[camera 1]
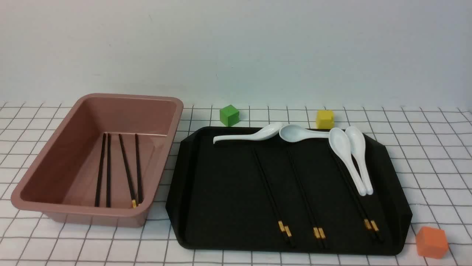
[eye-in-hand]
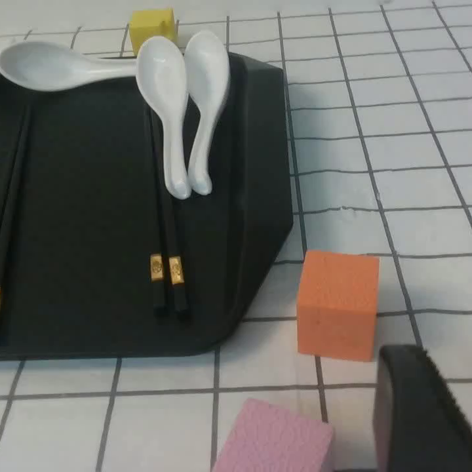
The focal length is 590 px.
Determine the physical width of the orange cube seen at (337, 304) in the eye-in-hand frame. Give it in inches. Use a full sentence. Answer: A grasp on the orange cube seen at (337, 304) in the eye-in-hand frame requires a jaw opening of about 1.4 inches.
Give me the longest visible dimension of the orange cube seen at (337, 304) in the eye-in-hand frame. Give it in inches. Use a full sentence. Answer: The physical length of the orange cube seen at (337, 304) in the eye-in-hand frame comes to roughly 2.0 inches.
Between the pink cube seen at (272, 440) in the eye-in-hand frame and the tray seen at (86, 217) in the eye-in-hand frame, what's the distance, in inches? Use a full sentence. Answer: In the real scene, the pink cube seen at (272, 440) in the eye-in-hand frame and the tray seen at (86, 217) in the eye-in-hand frame are separated by 8.3 inches, point to point.
